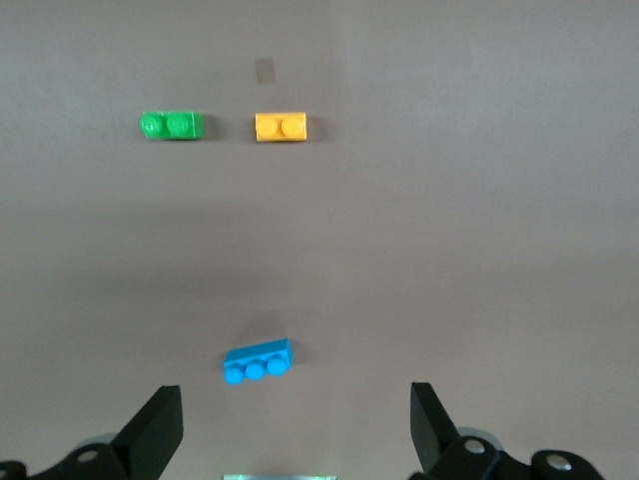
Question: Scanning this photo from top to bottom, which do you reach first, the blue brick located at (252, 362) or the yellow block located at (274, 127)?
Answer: The yellow block

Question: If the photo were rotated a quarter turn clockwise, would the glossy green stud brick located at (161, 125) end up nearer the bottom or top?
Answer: Top

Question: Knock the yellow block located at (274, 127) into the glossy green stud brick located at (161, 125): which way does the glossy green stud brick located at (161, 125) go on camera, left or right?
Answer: Left

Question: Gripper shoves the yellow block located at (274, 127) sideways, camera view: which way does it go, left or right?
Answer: Left

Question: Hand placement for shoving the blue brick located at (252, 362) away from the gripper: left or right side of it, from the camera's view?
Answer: Right

